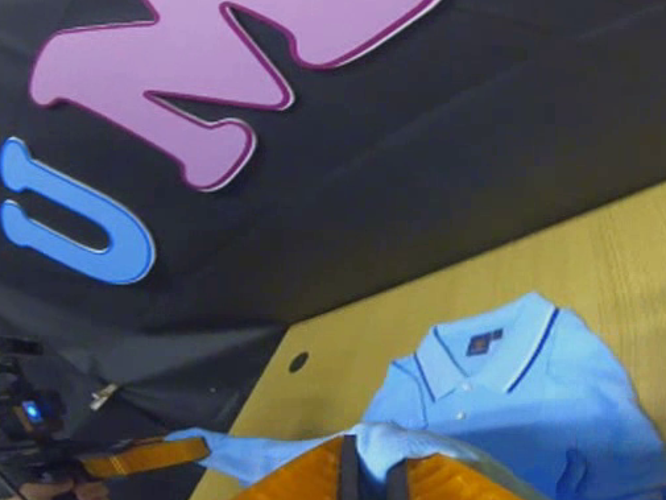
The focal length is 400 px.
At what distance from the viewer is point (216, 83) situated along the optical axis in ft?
1.133

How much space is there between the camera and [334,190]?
1.490ft

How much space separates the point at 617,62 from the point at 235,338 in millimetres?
754

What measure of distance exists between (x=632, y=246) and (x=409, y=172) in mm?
257

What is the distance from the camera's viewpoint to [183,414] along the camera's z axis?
0.785 meters

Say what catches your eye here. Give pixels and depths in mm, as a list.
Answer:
- shirt (544, 393): 280 mm

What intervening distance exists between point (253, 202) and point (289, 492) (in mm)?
425

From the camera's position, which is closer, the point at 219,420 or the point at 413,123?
the point at 413,123

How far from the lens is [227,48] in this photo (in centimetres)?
31.0

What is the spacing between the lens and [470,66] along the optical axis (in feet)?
0.989

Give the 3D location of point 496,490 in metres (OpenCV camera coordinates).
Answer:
(0.044, 0.074, 0.083)

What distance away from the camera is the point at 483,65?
0.976 feet

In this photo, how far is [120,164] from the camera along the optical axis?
0.441m

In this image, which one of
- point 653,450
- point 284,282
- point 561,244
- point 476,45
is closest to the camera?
point 653,450

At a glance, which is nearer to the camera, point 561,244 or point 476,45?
point 476,45

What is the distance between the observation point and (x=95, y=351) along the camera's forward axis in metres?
0.698

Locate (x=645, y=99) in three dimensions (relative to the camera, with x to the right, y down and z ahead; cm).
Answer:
(30.0, -18.6, 26.6)

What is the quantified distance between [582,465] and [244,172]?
45.8 centimetres
